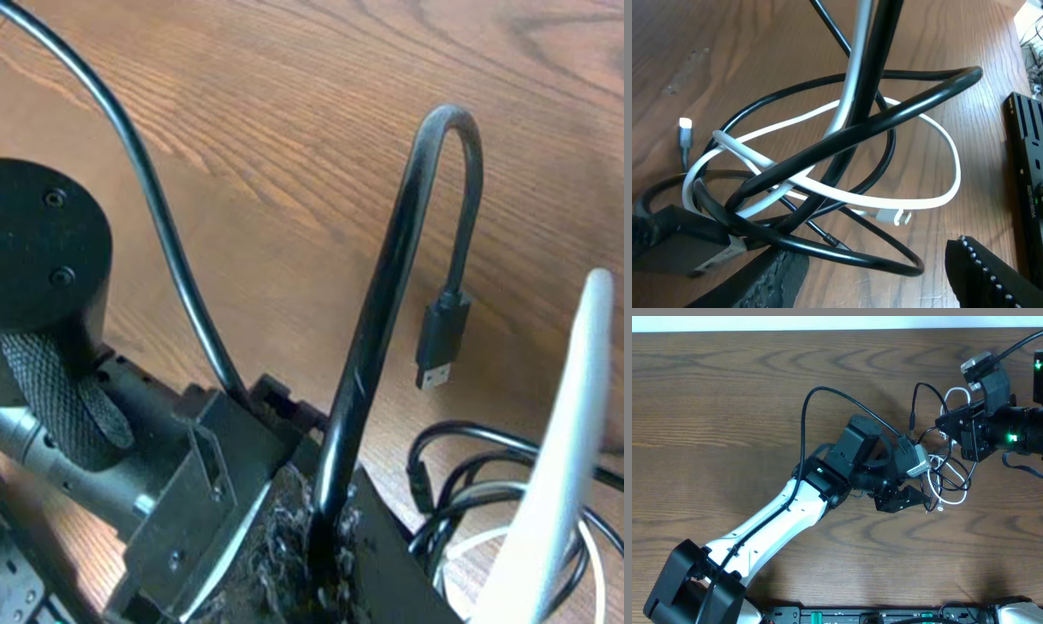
Prompt: What's the horizontal offset of the black rail at (1039, 171) from the tool tip in this view?
A: 20.9 centimetres left B: 20.9 centimetres right
Response: B: 20.9 centimetres right

Prompt: With 50 centimetres more along my pointing direction, would I still be short of the black rail at (1039, 171)?
A: No B: Yes
Response: A: No

